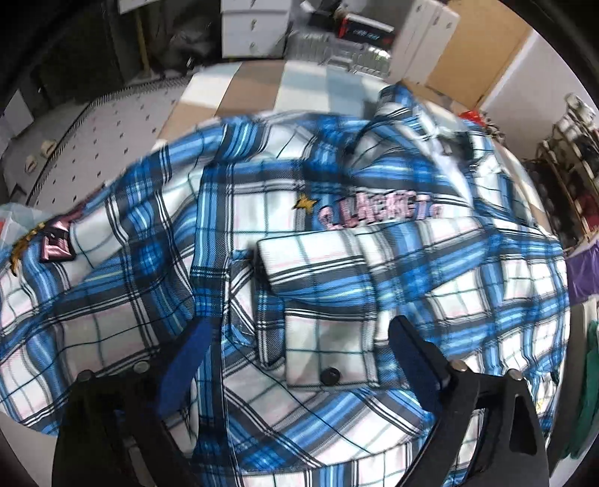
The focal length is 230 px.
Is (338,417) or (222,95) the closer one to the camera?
(338,417)

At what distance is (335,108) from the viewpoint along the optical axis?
8.49 inches

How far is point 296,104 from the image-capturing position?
207 millimetres

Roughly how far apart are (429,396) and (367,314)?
2.58 inches

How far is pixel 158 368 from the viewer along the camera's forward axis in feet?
0.193

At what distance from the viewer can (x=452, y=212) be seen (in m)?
0.148

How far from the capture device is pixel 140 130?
2.155ft

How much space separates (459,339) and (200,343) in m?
0.159

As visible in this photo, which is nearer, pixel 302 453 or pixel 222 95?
pixel 302 453

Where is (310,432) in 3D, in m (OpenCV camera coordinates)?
(0.006, 0.103, 0.106)

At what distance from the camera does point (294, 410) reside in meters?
0.111

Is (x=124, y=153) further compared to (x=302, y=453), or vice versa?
(x=124, y=153)

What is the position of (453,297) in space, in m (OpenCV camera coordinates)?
(0.109, 0.029, 0.136)

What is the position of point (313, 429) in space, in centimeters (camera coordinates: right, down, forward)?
(0.8, 10.1, 10.7)

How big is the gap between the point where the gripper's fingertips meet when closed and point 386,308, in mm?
52

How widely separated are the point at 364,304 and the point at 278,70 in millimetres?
291

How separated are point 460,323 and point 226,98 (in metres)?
0.293

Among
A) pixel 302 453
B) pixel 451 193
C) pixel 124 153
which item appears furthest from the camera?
pixel 124 153

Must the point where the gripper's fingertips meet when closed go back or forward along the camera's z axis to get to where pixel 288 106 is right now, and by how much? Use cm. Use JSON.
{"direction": "forward", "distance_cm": 7.4}

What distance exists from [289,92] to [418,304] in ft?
0.806

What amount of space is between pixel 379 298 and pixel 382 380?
49 mm

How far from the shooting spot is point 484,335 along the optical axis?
12.5 centimetres

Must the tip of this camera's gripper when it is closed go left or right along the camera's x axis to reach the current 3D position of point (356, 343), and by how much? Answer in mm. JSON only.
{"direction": "right", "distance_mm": 32}

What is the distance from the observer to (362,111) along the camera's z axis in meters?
0.223

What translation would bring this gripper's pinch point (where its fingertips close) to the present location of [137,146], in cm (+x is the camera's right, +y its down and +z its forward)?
(-60.2, -44.4, 49.6)

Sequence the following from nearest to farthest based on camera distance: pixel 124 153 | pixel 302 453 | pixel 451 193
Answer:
pixel 302 453
pixel 451 193
pixel 124 153

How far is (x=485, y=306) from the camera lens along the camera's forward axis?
0.133 m
